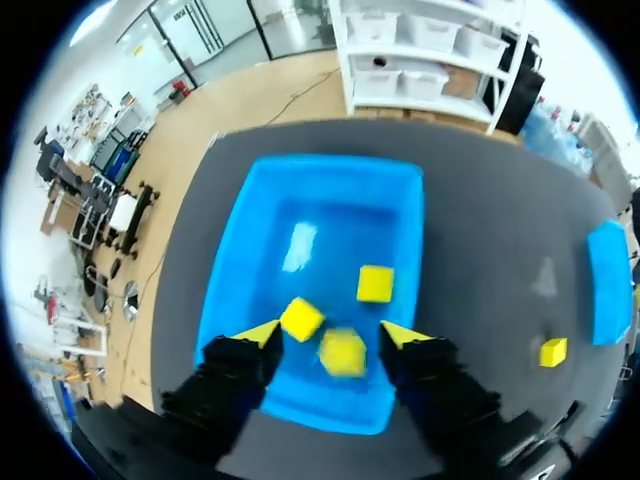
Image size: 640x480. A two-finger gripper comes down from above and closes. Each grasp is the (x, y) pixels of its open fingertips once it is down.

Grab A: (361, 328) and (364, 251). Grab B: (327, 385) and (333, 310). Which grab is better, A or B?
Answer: B

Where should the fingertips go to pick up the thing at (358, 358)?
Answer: [[313, 338], [380, 362]]

